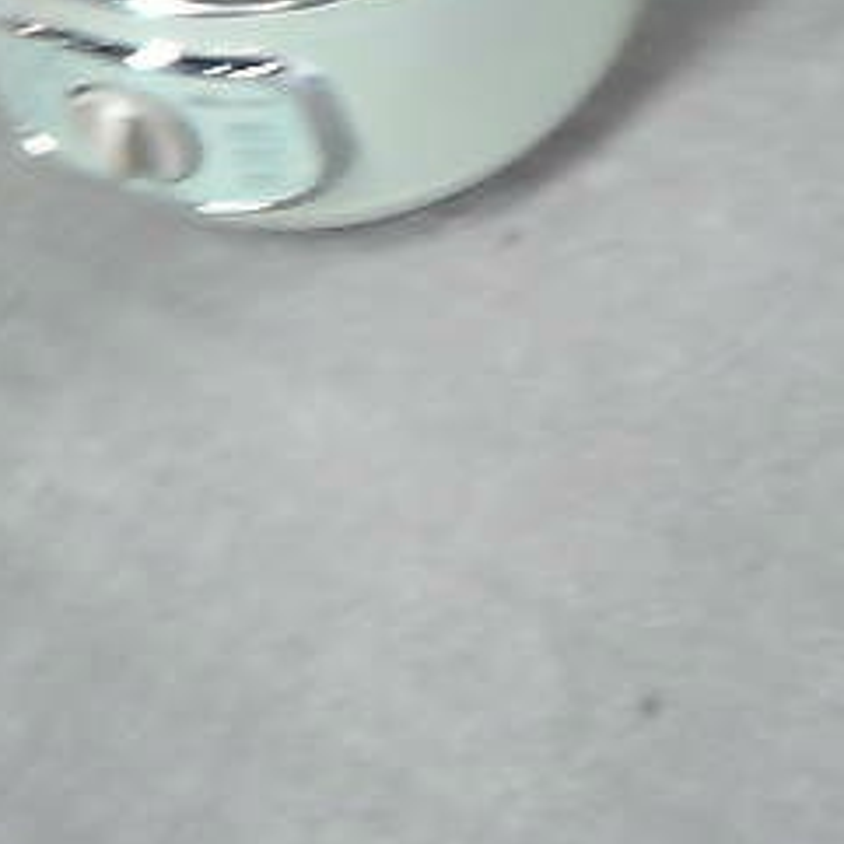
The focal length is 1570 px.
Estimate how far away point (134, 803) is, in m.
0.46
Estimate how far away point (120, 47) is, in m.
0.45
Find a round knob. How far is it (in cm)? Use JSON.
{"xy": [134, 138], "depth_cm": 46.5}
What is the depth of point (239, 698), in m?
0.47
